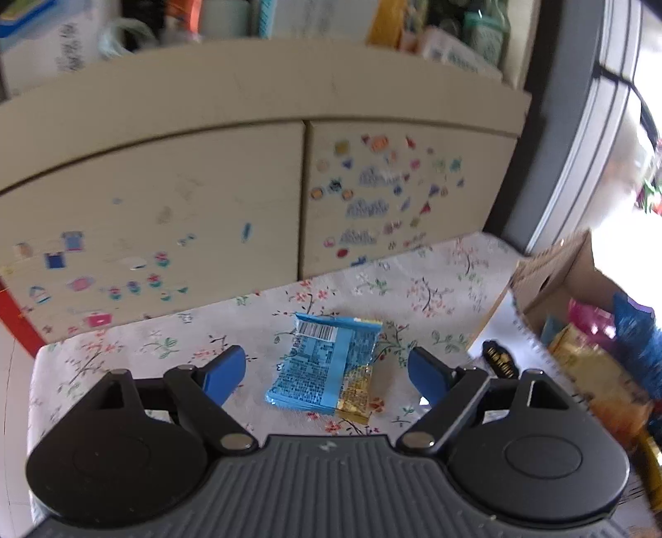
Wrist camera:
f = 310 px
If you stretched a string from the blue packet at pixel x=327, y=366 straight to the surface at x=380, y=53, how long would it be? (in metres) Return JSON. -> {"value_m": 0.218}
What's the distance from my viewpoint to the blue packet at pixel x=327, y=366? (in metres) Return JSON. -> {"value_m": 0.201}
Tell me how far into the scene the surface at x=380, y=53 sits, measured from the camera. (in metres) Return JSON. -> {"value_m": 0.168}
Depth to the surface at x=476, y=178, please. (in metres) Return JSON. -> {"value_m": 0.296}
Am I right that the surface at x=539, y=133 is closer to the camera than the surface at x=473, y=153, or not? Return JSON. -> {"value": false}
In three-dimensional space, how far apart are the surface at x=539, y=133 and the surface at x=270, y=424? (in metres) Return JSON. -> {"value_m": 0.452}
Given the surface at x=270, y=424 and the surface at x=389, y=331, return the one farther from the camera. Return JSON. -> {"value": "surface at x=389, y=331"}
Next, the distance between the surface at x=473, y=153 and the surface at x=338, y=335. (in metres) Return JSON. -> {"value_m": 0.222}
